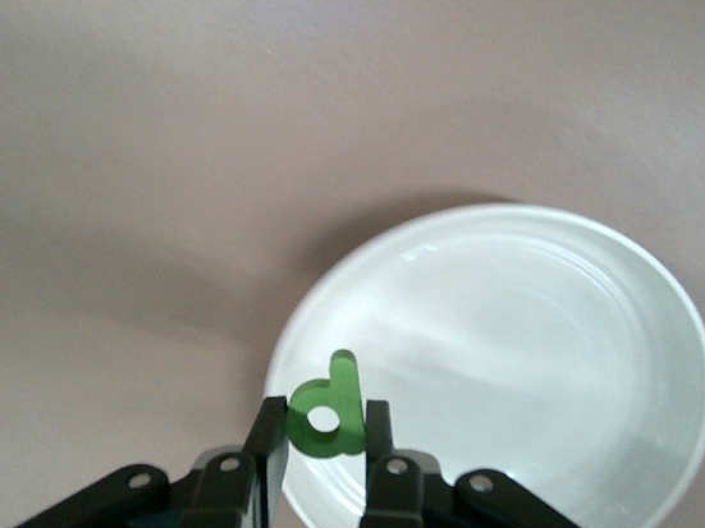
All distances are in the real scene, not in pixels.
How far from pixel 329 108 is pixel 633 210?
0.142 meters

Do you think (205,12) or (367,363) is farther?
(367,363)

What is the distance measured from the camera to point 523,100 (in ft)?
0.667

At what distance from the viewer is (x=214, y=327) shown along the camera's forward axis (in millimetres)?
235

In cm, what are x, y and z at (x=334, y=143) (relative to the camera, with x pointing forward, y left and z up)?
(20.9, 0.8, 5.1)

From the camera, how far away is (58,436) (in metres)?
0.253

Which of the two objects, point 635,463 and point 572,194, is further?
point 635,463

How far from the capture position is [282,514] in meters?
0.266

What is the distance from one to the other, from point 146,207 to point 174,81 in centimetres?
5.6

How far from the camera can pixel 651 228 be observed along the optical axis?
0.219 m

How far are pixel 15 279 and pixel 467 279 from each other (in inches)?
8.11

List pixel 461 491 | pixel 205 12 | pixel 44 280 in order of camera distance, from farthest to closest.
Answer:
pixel 44 280 → pixel 205 12 → pixel 461 491

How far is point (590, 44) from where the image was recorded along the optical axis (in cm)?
19.7

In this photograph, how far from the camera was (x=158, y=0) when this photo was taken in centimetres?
19.4

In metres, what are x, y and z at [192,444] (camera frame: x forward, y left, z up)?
(0.254, 0.081, -0.091)

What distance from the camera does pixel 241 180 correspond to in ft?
0.703

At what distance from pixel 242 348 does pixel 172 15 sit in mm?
147

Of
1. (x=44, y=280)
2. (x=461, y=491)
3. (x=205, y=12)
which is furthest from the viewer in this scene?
(x=44, y=280)

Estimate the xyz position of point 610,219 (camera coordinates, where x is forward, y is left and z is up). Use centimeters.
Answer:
(21.8, -11.6, 2.0)

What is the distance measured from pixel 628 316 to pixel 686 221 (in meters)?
0.050

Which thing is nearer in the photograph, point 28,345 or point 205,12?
point 205,12

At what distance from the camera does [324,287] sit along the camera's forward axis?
0.658ft

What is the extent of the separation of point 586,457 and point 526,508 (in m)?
0.171
